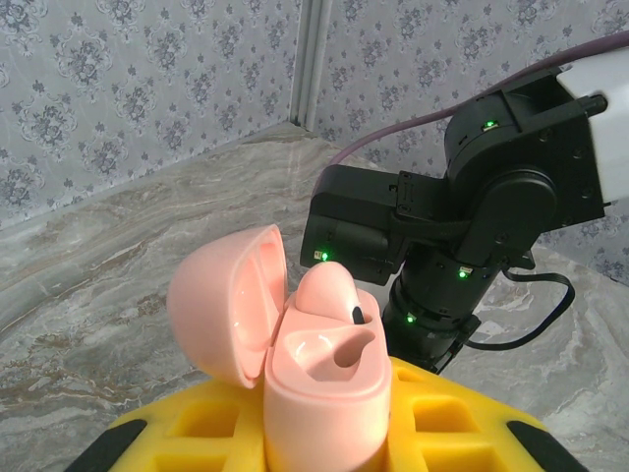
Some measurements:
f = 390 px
**what is distance of the spot at (48, 425) to the camera
Round it. Reply in plain English.**
The camera is 30 centimeters from the spot at (48, 425).

**Hey, which is nearer the camera, the spot at (262, 142) or the spot at (283, 315)? Reply in plain English.**
The spot at (283, 315) is nearer the lens.

**Measure how far the spot at (176, 242) and the spot at (548, 242) are from each other. Round it. Reply in plain English.**
I get 60 centimeters.

**What is the Euclidean distance between the spot at (197, 101) and the spot at (48, 425)? Round it. Reply in plain English.**
Just about 49 centimeters.

**What is the depth value of the spot at (197, 101)? Round it. Reply in plain English.**
Its depth is about 63 centimeters.

**How far off is the spot at (283, 315) from the spot at (262, 142)? Round it. Reply in plain English.**
Best guess: 68 centimeters.

**what depth is the spot at (195, 187) at
Round it. Reply in plain English.**
Roughly 58 centimeters.

